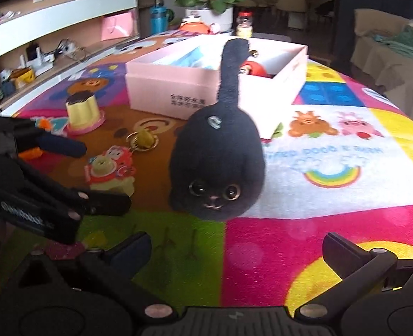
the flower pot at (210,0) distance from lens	115 cm
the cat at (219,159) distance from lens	16 cm
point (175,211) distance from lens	20 cm
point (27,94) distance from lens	145 cm
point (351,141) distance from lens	26 cm
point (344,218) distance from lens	18 cm
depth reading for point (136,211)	20 cm
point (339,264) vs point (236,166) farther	point (236,166)
